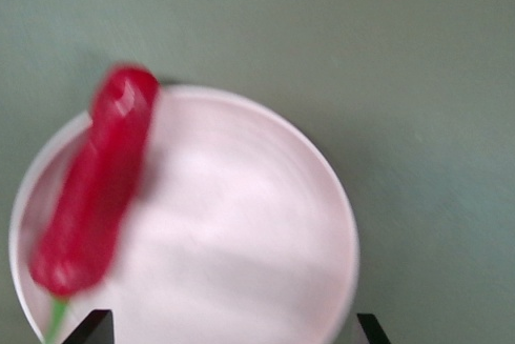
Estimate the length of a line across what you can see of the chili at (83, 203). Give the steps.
Real span ≈ 3.3 cm
Edge pixels: (60, 194), (122, 218)
Apparent span = √((122 − 60)² + (218 − 194)²) = 66 px
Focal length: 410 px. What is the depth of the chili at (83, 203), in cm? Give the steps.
Distance = focal length × real span ÷ apparent span = 410 × 3.3 ÷ 66 = 20.5 cm
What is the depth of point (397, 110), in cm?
25.2
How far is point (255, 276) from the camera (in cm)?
25.9
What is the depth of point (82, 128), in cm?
21.5
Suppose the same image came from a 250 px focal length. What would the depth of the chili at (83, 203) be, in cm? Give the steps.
Distance = focal length × real span ÷ apparent span = 250 × 3.3 ÷ 66 = 12.5 cm
